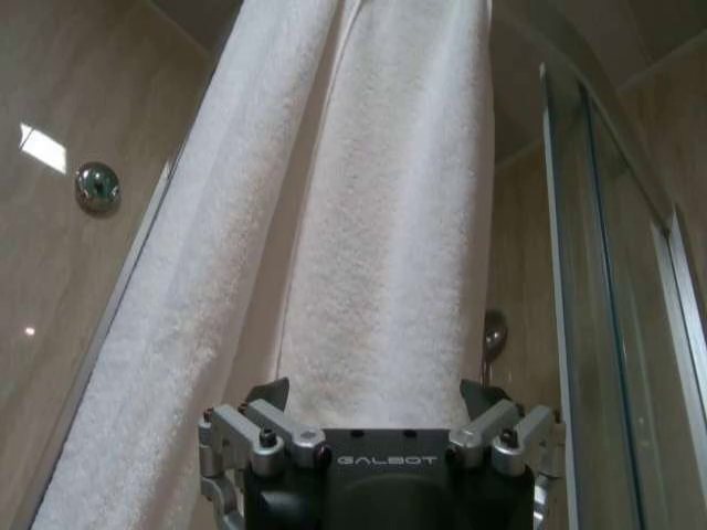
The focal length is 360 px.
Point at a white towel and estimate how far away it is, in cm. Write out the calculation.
Pixel: (333, 176)
Edge pixels: (155, 222), (479, 349)
Size in the image = sqrt((479 - 155)^2 + (349 - 222)^2) = 348 px
Physical size ≈ 32.8 cm
Distance = focal length * physical size / size in the image = 360 * 32.8 / 348 = 33.9 cm
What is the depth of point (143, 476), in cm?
20.5
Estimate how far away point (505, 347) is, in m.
0.980
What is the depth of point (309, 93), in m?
0.362
